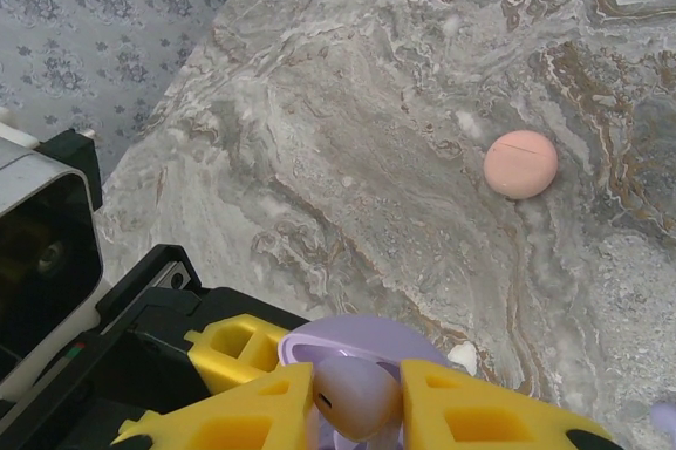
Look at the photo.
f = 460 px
Query: Ignore everything else; how wide is the salmon-pink round case?
Result: 0.048 m
Query: How far apart are the purple earbud at (354,389) and the marble table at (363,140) in real space, point to point?
Result: 0.347 m
Query: Work out how far the salmon-pink round case is from the camera's viewpoint.
Result: 0.312 m
Query: Camera-to-purple earbud range?
Result: 0.083 m
